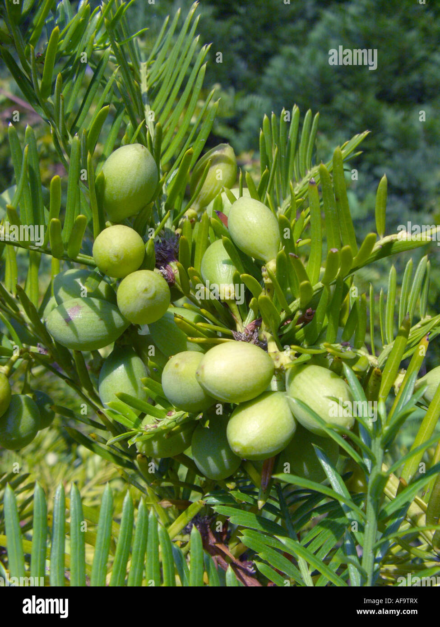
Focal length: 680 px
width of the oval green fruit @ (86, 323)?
1.6 cm.
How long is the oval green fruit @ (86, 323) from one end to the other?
2.5 cm.
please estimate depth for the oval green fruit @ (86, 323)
20.5 cm.
